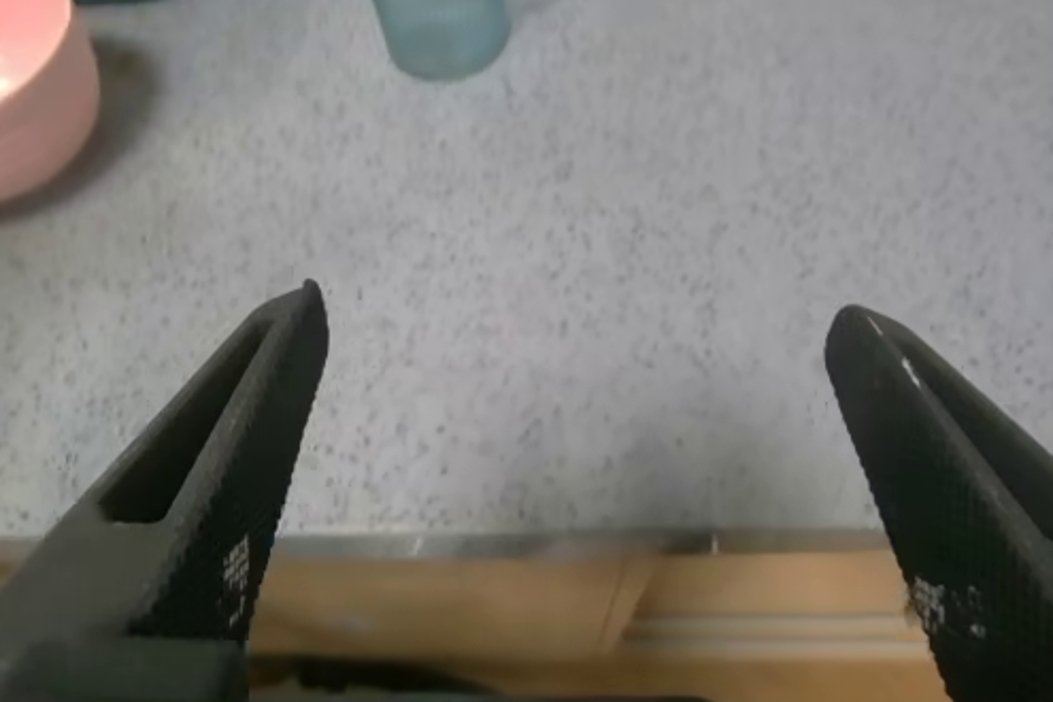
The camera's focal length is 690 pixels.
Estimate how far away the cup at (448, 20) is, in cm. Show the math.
Physical span: about 7.3 cm
Opposite edges: (379, 20), (509, 20)
Span in the image = 509 - 379 = 130 px
Depth = focal length * physical span / span in the image = 690 * 7.3 / 130 = 38.7 cm
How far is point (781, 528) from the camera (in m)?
0.26
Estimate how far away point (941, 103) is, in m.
0.36
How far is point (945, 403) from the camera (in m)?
0.09
